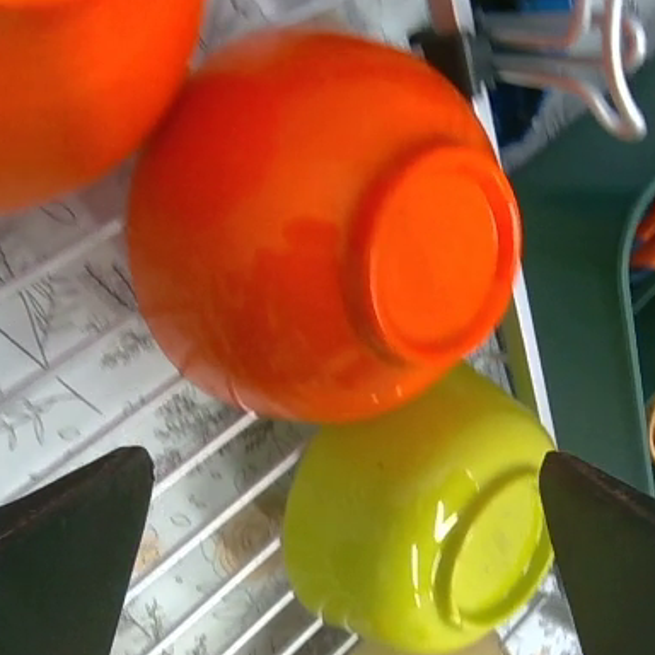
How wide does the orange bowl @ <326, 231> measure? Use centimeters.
9.6

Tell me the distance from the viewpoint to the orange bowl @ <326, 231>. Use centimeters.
14.2

